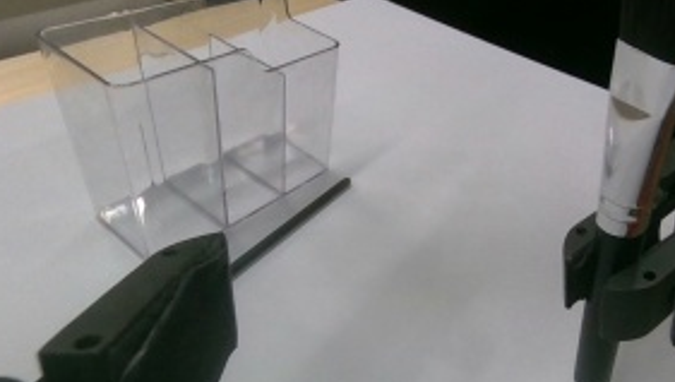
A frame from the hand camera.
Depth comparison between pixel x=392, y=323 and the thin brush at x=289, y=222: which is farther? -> the thin brush at x=289, y=222
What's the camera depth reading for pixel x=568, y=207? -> 33.3 cm
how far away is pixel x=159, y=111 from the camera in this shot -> 22.6 cm
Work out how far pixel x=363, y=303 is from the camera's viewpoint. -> 26.1 cm
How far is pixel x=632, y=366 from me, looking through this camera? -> 23.9 cm
